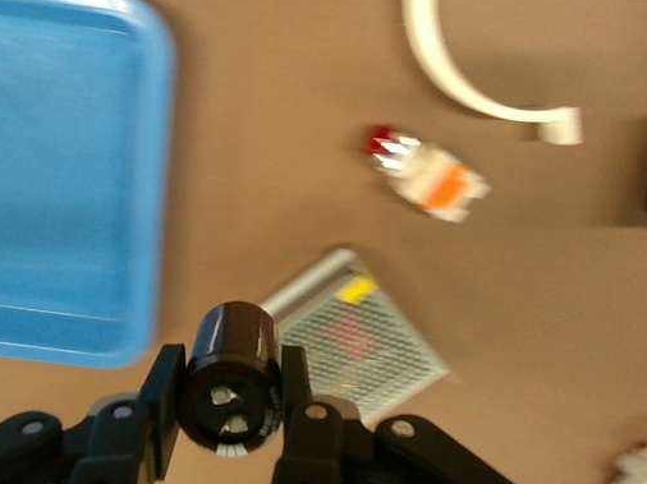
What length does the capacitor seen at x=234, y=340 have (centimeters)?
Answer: 5.0cm
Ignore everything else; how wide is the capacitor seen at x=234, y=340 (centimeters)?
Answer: 2.7cm
